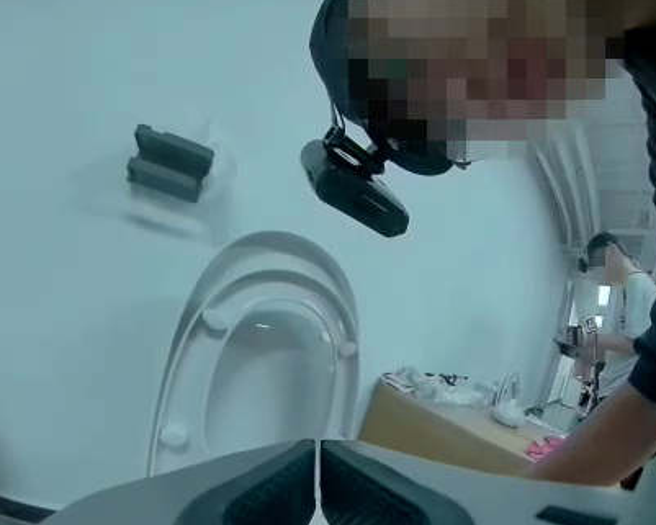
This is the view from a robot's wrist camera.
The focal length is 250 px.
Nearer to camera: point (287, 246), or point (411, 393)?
Point (287, 246).
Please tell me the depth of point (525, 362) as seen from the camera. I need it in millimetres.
1890 mm.
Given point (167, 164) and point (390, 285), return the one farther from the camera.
Point (390, 285).
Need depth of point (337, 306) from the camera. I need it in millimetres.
469 mm.
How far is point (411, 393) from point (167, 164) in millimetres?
1023 mm.
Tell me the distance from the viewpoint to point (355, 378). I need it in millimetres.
452 mm.
